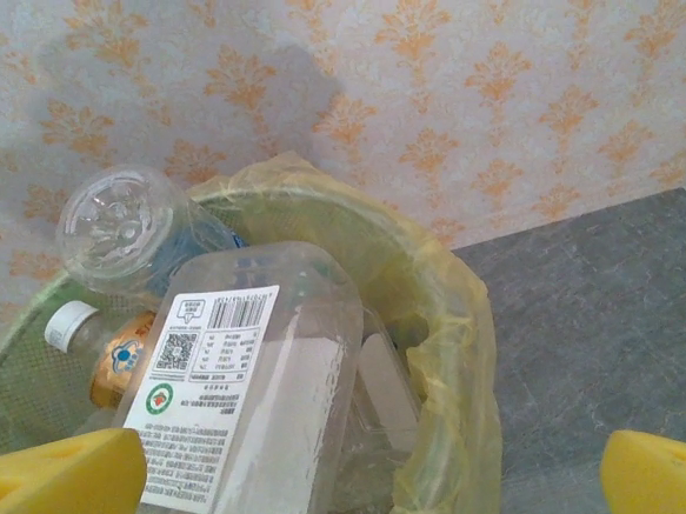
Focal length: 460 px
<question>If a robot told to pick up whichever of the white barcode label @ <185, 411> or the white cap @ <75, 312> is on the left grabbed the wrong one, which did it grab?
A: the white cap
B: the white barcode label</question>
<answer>B</answer>
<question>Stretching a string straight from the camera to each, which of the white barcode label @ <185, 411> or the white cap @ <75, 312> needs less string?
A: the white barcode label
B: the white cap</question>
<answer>A</answer>
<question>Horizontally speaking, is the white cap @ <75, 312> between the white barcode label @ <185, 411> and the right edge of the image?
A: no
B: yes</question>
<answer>A</answer>
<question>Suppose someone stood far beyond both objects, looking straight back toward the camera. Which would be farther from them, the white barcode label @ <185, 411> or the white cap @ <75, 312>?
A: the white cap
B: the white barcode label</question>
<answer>B</answer>
